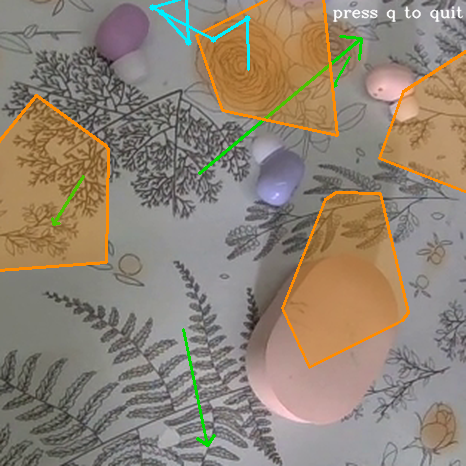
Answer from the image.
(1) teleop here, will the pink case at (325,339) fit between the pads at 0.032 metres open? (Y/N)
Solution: N
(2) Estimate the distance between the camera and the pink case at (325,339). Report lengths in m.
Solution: The pink case at (325,339) sits about 0.187 metres away.
